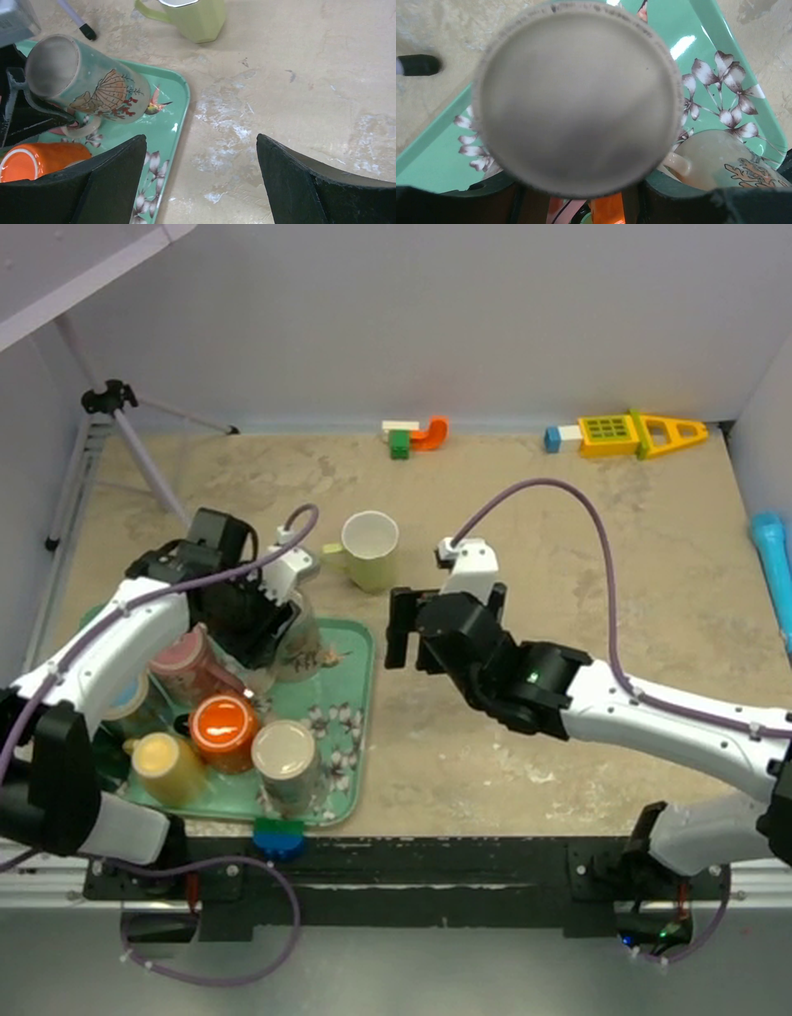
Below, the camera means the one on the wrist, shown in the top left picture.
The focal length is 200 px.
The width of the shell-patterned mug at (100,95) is 74 mm.
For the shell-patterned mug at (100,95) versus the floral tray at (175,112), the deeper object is the floral tray.
